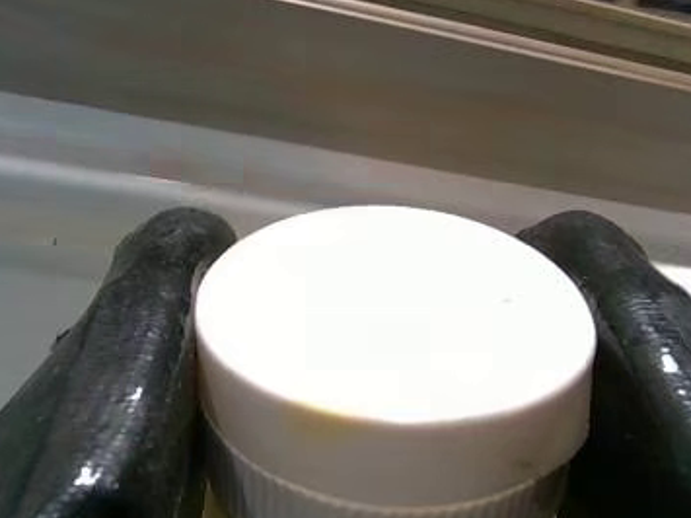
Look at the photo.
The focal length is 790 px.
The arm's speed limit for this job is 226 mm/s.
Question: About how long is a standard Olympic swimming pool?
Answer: About 50 metres

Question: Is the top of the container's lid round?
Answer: Yes, the top of the lid is round.

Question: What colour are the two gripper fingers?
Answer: The gripper fingers are black.

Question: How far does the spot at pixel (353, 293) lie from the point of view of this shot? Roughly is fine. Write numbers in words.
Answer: three inches

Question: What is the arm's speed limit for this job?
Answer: The arm's speed limit is 226 mm/s.

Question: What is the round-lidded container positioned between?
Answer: It is between the two gripper fingers.

